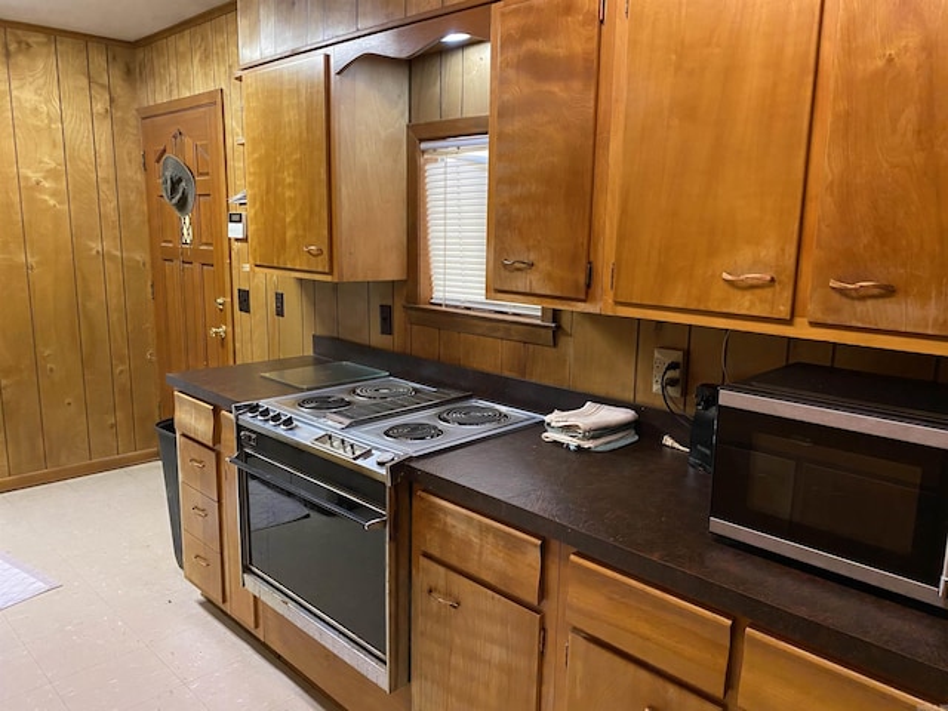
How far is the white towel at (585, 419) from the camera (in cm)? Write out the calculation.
Edges: (545, 426), (636, 412)
Real span ≈ 24.0 cm
Apparent span = √((636 - 545)² + (426 - 412)²) = 92 px
Focal length ≈ 700 px
Depth = focal length × real span / apparent span = 700 × 24.0 / 92 = 182.6 cm
